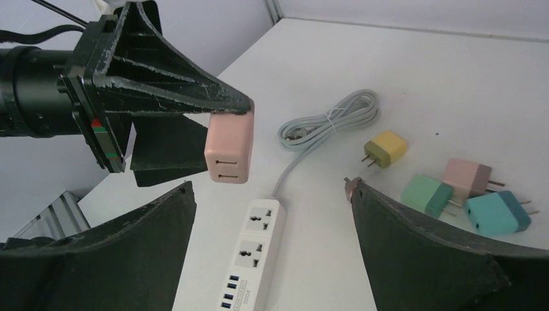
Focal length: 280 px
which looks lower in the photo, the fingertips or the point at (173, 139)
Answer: The fingertips.
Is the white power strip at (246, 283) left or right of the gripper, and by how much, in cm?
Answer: Left: 3.4 centimetres.
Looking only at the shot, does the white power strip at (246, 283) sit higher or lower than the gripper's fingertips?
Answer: Lower.
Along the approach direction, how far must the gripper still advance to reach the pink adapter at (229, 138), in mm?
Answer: Approximately 30 millimetres.
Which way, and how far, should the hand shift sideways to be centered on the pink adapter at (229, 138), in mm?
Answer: Left: 26 millimetres.
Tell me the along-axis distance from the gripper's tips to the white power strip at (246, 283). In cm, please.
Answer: Approximately 1.0 centimetres.
